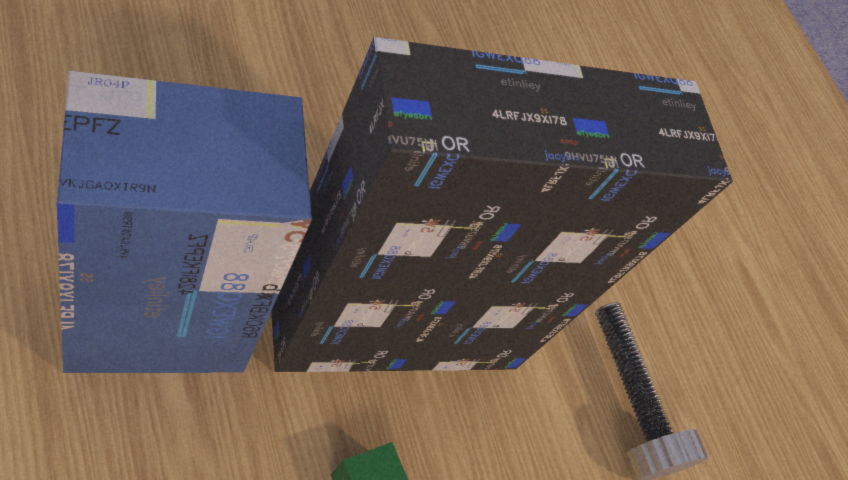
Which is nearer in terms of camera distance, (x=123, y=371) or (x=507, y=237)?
(x=507, y=237)

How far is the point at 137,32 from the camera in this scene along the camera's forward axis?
599 millimetres

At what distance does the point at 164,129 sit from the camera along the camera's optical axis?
35.2 cm

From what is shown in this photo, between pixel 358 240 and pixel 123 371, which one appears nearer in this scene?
pixel 358 240

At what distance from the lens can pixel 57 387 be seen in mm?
461

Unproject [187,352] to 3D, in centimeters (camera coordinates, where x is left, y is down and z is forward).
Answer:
(13.0, 6.2, 46.2)

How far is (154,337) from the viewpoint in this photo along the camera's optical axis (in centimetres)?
43.9

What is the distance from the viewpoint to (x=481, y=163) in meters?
0.336

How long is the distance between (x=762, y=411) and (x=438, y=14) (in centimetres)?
40.9

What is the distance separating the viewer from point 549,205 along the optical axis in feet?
1.225

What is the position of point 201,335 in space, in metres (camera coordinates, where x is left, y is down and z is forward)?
(0.118, 0.051, 0.445)

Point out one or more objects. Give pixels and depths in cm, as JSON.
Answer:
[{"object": "box", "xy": [174, 222], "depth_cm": 34.3}]

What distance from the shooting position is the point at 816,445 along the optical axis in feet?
2.038

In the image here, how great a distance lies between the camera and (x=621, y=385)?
0.589m

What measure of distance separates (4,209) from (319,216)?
21.4cm

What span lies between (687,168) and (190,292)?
236 mm

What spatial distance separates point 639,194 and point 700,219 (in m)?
0.349

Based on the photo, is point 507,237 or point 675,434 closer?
point 507,237
